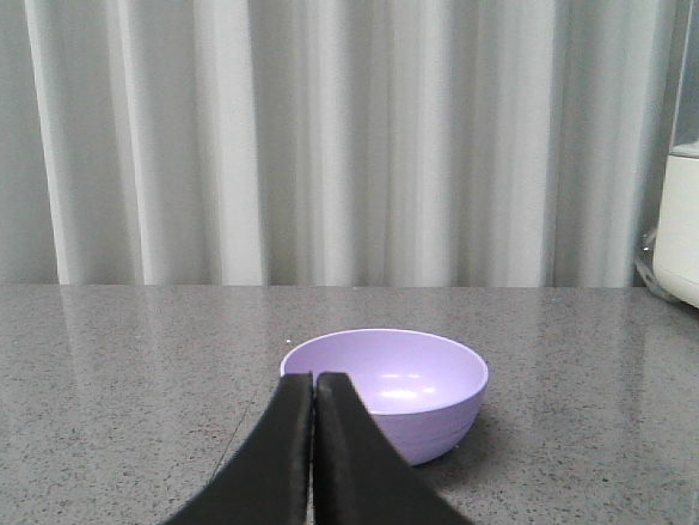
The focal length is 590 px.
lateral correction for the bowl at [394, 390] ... right by 2.4 in
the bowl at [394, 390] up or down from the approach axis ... down
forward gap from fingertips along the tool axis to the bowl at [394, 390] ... 10.9 in
